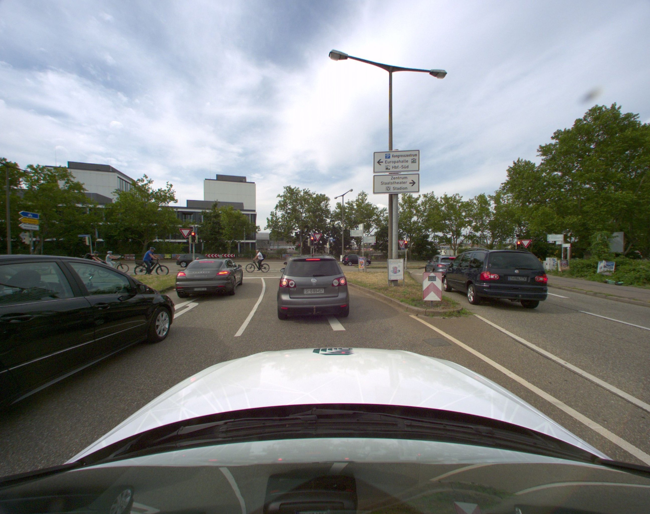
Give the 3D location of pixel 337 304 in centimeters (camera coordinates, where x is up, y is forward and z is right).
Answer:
(-109, 549, 18)

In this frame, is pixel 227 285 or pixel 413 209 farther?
pixel 413 209

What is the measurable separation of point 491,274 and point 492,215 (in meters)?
64.2

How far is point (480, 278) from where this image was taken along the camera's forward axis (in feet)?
22.9

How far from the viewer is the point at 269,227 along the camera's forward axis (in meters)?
43.1

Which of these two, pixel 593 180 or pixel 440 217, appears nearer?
pixel 593 180

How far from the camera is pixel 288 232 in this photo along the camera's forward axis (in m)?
42.7

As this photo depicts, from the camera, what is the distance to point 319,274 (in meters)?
6.92

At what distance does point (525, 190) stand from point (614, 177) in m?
8.40

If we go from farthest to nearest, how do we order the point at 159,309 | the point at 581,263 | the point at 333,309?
the point at 581,263, the point at 333,309, the point at 159,309

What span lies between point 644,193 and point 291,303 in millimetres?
44592

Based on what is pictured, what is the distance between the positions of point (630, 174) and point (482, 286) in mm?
49644

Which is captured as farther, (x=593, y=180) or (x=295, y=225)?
(x=295, y=225)

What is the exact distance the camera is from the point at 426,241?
5292 cm

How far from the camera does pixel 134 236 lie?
3620 cm

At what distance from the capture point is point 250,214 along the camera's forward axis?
199 feet

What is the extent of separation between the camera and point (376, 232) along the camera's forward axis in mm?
53565

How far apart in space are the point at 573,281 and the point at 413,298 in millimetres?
14605

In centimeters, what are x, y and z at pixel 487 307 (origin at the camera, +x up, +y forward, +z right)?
(-149, 710, 460)

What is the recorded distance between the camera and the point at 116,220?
1351 inches

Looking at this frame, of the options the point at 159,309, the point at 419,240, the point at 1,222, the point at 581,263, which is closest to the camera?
the point at 159,309

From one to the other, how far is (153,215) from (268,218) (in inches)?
676

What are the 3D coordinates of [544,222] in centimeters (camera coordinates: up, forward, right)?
(431, 3242, 2869)
